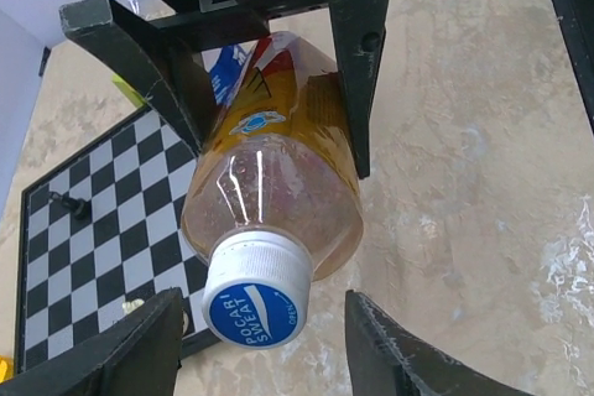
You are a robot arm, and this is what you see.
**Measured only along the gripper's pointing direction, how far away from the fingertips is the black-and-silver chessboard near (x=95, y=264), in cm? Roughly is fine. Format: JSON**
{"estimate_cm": 22}

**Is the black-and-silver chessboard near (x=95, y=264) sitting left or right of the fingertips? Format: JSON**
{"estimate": "left"}

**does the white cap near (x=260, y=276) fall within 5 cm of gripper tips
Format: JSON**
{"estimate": true}

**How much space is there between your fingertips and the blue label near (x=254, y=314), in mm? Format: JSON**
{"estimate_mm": 16}

